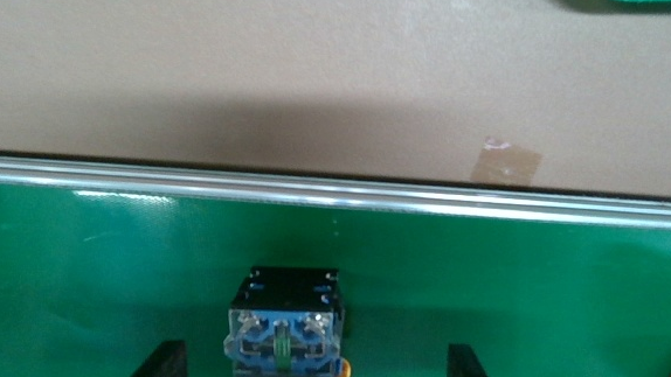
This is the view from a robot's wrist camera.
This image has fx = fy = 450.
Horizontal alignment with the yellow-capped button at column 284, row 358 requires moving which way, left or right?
left
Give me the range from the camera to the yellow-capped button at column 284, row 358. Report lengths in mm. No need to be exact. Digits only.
153
